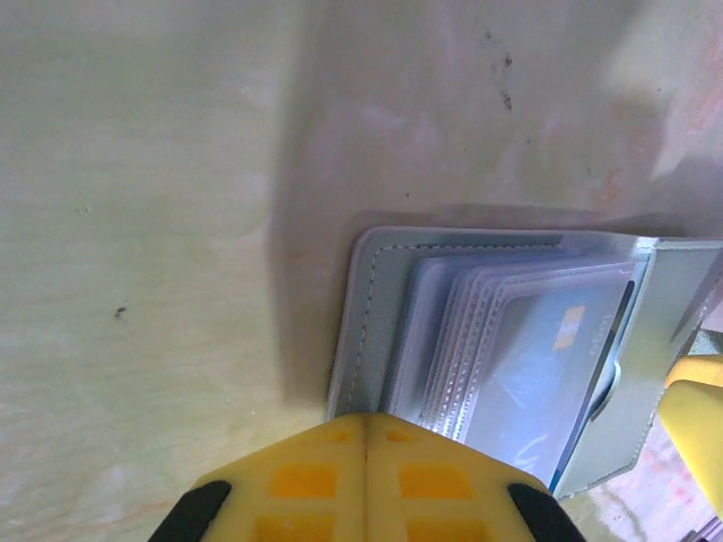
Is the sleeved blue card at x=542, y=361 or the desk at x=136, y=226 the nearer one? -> Of the desk at x=136, y=226 and the sleeved blue card at x=542, y=361, the one nearer the lens is the desk.
